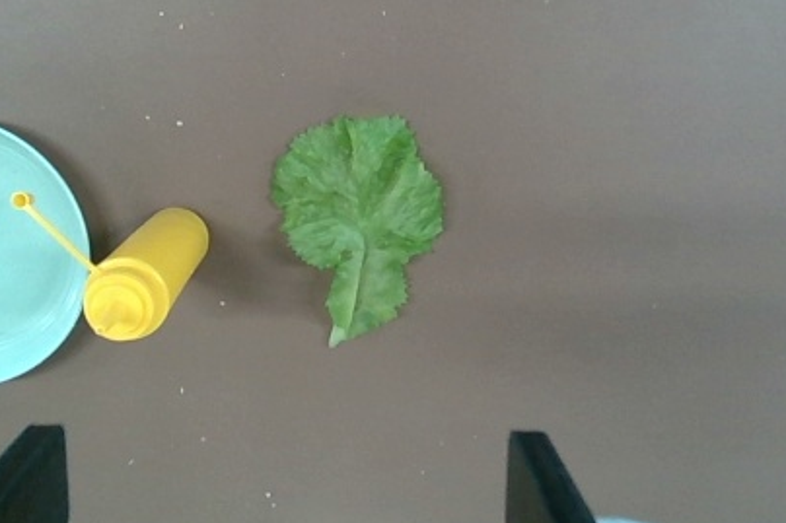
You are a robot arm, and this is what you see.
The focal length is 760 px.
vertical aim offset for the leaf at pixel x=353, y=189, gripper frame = up: 6 mm
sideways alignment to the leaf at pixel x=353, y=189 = right: 21 mm
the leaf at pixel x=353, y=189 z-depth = 534 mm
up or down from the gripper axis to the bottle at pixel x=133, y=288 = down
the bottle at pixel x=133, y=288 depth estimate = 400 mm
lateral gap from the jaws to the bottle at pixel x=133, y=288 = left: 99 mm
